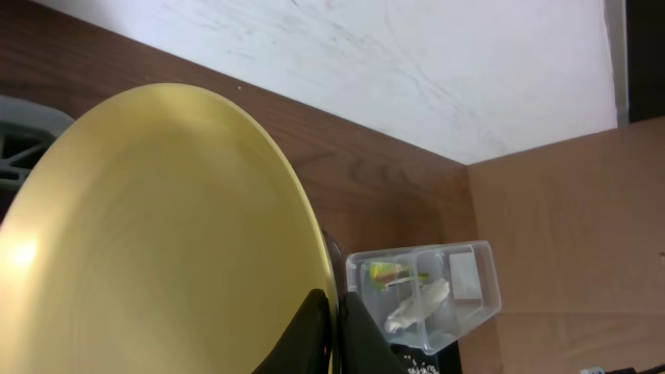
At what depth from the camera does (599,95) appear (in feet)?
1.920

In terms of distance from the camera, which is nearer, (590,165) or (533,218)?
(590,165)

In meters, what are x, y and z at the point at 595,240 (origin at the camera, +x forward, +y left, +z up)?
(0.767, -0.598, -0.122)

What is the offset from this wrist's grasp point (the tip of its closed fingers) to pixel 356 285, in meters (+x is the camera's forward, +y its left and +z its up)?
(0.389, -0.032, -0.106)

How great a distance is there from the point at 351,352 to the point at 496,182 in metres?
0.954

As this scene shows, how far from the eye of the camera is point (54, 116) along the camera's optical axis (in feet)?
0.781

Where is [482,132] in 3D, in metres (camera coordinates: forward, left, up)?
(0.711, -0.311, 0.116)

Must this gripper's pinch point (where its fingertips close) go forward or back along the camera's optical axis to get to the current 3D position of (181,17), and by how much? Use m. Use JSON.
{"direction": "forward", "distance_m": 0.209}

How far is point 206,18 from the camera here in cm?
30.9

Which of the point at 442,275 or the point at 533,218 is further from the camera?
the point at 533,218

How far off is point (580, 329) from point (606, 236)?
0.226m

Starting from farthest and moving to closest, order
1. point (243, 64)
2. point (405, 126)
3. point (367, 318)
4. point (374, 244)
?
point (405, 126)
point (374, 244)
point (243, 64)
point (367, 318)

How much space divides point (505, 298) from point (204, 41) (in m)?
0.903

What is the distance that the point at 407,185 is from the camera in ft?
2.245

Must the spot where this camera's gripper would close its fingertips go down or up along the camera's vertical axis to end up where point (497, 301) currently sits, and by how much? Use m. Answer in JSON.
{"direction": "down", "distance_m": 0.179}

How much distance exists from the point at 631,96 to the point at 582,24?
0.341 meters

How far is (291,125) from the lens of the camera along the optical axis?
18.39 inches

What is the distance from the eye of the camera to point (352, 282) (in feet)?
1.577

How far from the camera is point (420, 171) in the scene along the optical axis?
74.4 centimetres

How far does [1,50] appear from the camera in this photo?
0.819ft

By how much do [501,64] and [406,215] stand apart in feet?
1.028

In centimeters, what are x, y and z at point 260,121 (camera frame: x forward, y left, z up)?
(42.6, 9.5, 8.4)

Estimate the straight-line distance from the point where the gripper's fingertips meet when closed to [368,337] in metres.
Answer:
0.030

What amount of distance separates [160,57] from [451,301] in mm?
623

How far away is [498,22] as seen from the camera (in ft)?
1.192

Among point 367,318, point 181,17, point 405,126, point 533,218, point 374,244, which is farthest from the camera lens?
point 533,218

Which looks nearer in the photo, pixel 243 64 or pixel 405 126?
pixel 243 64
